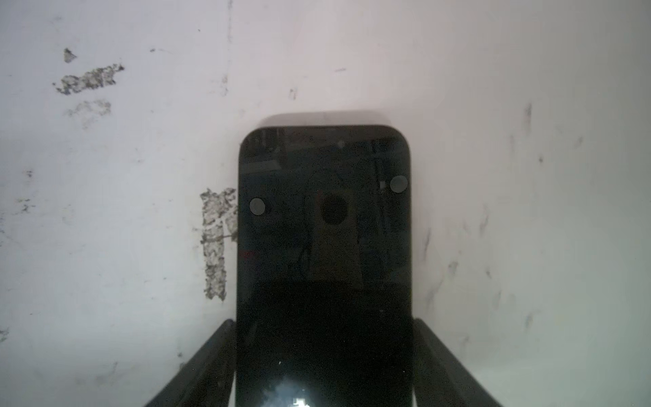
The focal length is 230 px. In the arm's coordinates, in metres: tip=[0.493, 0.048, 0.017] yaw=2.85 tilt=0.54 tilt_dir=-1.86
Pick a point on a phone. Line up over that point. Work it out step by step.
Phone: pixel (326, 335)
Where the gripper would land: (322, 330)
Offset right in the picture ≈ 0.002 m
Offset up in the picture ≈ 0.002 m
Picture right, in the arm's axes = (cos(yaw), sin(yaw)) = (cos(2.85), sin(2.85)) = (-0.958, 0.287)
Picture up, in the arm's axes = (-sin(yaw), cos(yaw)) = (-0.287, -0.958)
Move = offset right * picture right + offset up * picture up = 0.002 * (-0.958, 0.287) + 0.002 * (-0.287, -0.958) = (-0.002, -0.001) m
New position = tip + move = (0.493, 0.048) + (-0.002, -0.001) = (0.491, 0.047) m
Length of the move = sqrt((-0.002)^2 + (-0.001)^2) = 0.002 m
Lined up before the move (within 0.02 m)? 0.002 < 0.02, so yes
